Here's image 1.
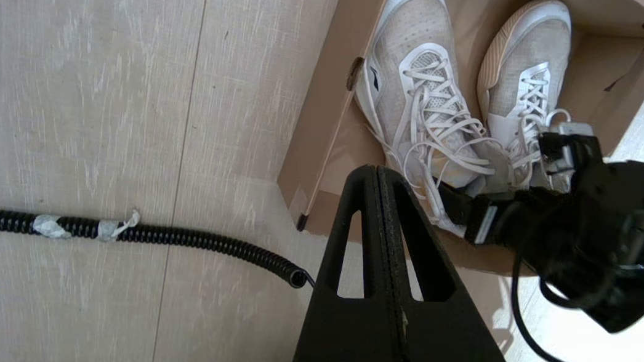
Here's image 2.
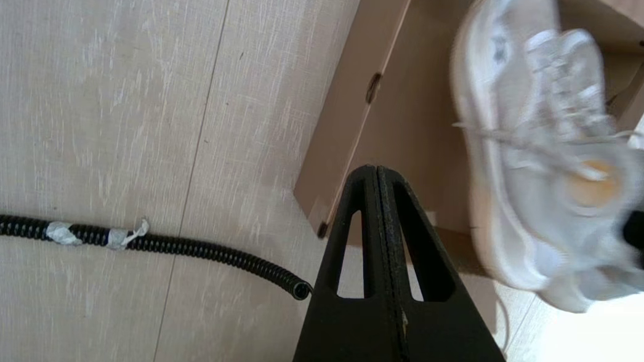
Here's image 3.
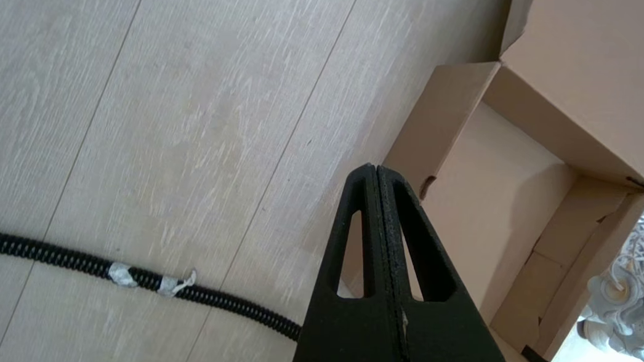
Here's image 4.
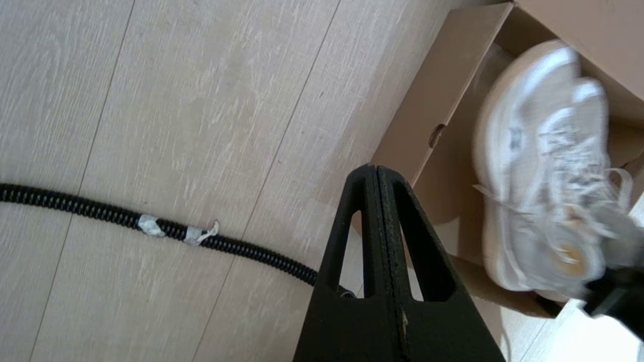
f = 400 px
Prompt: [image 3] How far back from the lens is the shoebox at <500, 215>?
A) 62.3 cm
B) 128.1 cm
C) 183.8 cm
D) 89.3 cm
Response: A)

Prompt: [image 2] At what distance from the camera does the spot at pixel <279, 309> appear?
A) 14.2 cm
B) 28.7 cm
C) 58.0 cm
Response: C)

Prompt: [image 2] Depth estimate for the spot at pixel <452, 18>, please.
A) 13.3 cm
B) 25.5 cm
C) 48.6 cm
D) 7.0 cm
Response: C)

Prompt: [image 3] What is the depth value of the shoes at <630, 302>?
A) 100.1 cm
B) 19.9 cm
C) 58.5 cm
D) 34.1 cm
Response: C)

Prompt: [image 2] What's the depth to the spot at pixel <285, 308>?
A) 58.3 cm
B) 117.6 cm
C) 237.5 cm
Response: A)

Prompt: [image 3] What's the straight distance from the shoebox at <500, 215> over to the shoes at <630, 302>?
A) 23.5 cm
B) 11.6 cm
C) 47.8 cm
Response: A)

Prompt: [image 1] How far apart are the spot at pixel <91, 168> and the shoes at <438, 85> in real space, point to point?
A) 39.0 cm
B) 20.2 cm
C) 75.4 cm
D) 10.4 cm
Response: A)

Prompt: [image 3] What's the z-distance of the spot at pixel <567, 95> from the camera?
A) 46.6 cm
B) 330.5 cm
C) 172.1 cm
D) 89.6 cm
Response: A)

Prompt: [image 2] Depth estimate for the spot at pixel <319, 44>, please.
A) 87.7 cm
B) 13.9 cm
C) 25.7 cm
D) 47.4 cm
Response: D)

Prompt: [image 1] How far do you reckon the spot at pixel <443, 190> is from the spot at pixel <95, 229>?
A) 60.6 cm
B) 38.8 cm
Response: B)

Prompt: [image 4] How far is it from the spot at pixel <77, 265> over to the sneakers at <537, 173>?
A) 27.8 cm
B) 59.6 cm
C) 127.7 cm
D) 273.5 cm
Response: B)

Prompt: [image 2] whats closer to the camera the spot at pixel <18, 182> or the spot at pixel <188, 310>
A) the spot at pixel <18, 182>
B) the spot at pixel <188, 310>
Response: A)

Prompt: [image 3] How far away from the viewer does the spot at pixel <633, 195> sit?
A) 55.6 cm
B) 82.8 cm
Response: A)

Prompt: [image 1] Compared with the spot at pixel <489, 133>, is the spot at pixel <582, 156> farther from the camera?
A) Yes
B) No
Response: B)

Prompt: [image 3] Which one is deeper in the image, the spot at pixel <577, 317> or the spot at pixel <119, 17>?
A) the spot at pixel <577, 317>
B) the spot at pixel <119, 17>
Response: A)

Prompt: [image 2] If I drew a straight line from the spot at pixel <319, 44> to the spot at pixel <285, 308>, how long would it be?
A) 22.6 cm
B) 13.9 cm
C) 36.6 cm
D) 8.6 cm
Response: C)

